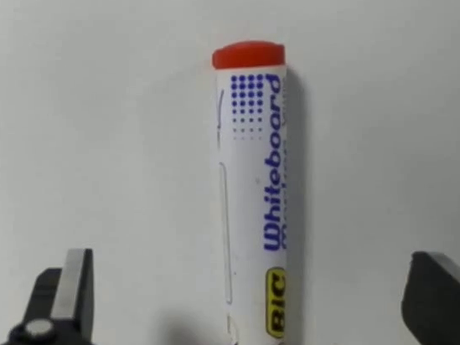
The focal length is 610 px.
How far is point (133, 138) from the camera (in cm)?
19.3
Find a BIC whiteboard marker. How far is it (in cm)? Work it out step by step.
Location: (255, 177)
Edges: (222, 222), (286, 219)
Size in the image = √((286 − 222)² + (222 − 219)²) = 64 px
True size ≈ 1.8 cm
Depth = focal length × true size / size in the image = 610 × 1.8 / 64 = 17.2 cm
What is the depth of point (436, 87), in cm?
18.4
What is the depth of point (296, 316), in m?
0.20
